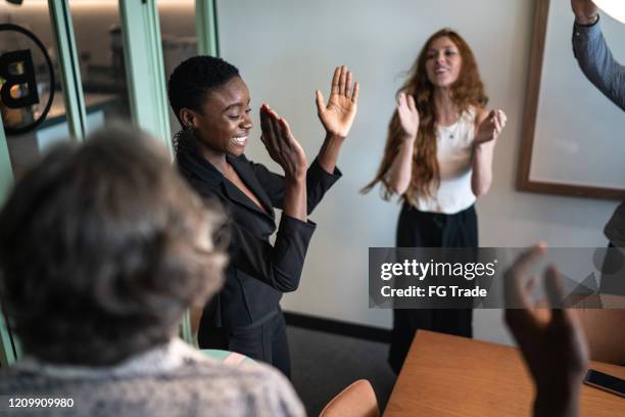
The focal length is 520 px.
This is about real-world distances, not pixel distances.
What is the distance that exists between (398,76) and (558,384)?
6.44 ft

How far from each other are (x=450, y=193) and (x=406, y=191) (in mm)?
182

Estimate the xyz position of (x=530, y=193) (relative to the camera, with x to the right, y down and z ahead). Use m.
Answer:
(1.00, -0.07, 2.40)

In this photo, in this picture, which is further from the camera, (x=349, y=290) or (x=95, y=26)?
(x=349, y=290)

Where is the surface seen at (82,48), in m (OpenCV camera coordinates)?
(-1.31, -0.91, 2.97)

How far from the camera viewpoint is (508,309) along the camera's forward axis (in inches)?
27.5

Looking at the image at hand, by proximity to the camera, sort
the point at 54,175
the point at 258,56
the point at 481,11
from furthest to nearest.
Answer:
the point at 258,56
the point at 481,11
the point at 54,175

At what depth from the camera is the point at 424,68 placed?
217 cm

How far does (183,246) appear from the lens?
0.57 meters

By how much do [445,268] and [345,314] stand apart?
80 cm

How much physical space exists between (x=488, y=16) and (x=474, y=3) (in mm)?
83

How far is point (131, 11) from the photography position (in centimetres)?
211

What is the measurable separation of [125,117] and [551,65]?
1.88 m

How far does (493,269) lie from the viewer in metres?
2.52

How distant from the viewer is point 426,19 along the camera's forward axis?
2312 millimetres

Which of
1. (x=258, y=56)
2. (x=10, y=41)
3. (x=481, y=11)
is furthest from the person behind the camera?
(x=258, y=56)

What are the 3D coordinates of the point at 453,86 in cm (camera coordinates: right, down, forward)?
(58, -50, 215)

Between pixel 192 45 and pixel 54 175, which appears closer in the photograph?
pixel 54 175

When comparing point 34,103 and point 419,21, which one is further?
point 419,21

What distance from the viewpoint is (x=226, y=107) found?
1.42 meters

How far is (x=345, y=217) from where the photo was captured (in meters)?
2.75

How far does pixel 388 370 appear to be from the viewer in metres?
2.69

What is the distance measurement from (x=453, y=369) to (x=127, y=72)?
5.67ft
